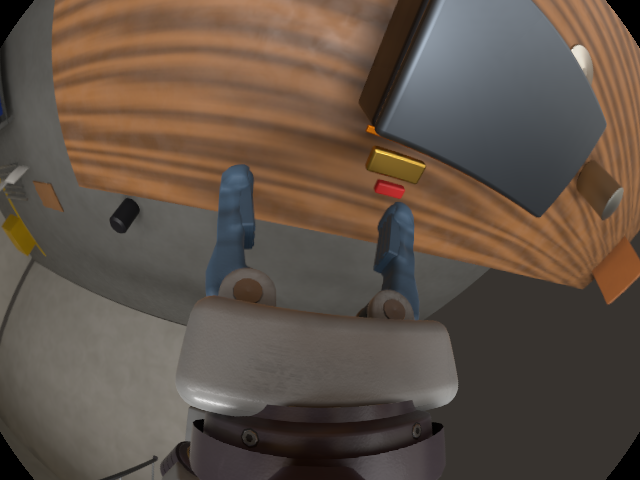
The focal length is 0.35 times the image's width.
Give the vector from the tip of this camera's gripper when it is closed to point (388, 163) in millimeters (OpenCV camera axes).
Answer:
(54, -38, 46)

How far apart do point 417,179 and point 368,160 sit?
47mm

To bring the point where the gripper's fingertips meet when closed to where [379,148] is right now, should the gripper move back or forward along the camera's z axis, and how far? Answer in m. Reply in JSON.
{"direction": "forward", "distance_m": 0.039}

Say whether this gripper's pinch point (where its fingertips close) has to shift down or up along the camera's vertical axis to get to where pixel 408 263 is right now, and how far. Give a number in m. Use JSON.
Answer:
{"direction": "down", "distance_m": 0.034}

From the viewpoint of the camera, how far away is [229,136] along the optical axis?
24.6 centimetres

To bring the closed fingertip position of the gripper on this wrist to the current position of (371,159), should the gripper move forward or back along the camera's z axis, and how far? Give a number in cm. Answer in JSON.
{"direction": "forward", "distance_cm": 4.5}

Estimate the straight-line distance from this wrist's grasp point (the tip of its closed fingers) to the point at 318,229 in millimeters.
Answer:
247

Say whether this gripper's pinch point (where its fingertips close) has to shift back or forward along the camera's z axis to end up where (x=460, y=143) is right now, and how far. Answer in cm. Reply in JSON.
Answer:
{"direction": "forward", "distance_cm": 2.5}

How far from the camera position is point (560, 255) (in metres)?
0.433

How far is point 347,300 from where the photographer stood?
235.5cm

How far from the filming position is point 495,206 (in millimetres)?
316

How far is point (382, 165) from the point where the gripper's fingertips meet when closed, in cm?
7.7

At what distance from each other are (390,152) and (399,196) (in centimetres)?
4.0

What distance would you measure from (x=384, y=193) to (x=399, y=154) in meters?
0.035

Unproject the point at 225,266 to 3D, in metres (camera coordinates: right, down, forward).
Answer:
(-0.031, 0.009, 0.070)

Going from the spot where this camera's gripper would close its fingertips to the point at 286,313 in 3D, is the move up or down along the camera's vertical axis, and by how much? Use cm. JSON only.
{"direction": "down", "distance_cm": 4.0}

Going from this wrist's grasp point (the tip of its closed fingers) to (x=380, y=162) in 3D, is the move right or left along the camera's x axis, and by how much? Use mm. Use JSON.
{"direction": "right", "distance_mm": 47}

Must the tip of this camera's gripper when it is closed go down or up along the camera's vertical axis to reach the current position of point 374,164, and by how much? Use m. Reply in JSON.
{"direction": "up", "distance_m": 0.036}

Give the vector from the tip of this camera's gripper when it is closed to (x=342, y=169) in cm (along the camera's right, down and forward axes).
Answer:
(2.9, -6.9, 16.4)

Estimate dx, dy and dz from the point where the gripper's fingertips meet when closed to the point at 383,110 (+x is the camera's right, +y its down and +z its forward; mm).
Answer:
(45, -69, 17)
